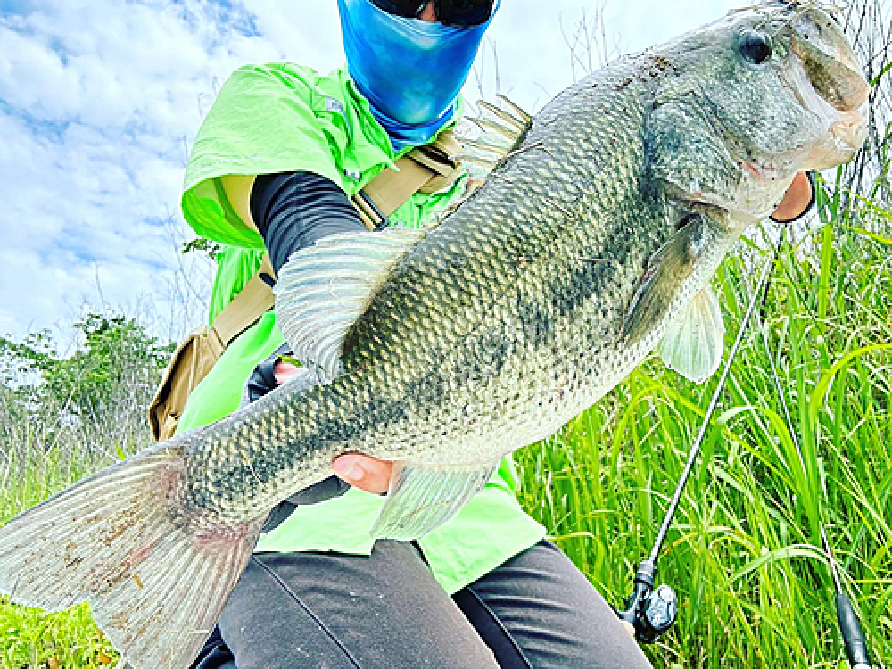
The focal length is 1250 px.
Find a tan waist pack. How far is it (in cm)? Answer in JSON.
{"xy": [259, 293], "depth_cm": 156.9}
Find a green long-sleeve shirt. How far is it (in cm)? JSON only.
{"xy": [350, 161], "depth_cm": 160.6}
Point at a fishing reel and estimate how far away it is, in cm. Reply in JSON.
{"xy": [650, 605], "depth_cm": 161.6}
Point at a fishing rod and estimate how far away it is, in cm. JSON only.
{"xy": [664, 598], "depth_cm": 161.6}
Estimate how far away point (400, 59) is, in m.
1.632
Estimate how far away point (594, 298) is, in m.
1.212
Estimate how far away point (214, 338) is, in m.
1.623
